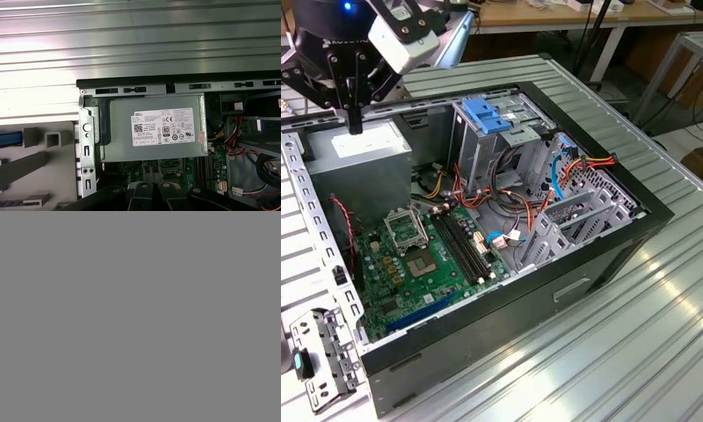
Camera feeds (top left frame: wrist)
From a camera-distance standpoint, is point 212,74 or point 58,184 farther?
point 58,184

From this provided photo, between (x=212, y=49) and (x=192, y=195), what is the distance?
14.26 inches

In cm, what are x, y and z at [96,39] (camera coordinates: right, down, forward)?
(-9.6, -15.0, 38.1)

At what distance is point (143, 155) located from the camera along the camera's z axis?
8.44 inches

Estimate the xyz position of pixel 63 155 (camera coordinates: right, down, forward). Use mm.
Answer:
(-163, 99, 364)

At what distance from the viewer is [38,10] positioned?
1.251 ft

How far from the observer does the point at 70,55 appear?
37.8cm

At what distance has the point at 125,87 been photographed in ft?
0.680

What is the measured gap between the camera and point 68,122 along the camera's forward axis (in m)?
0.368

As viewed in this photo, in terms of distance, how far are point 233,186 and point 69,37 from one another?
47.9 centimetres

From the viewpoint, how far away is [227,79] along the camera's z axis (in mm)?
209

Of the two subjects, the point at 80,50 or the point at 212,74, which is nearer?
the point at 212,74

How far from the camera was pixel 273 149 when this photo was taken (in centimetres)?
25.6

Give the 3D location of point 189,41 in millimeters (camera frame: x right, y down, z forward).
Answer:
(109, -147, 385)

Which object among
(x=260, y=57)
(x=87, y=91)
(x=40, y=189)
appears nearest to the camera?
(x=87, y=91)

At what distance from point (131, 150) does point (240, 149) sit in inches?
9.67

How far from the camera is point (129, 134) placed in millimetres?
215

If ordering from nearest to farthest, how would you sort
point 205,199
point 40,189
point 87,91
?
point 205,199 < point 87,91 < point 40,189

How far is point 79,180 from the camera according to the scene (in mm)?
366

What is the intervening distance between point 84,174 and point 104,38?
0.962 feet

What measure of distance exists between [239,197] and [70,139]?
37.9 centimetres

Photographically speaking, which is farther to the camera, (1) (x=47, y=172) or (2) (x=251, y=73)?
(1) (x=47, y=172)

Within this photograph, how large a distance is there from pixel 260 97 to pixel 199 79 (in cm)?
13.7
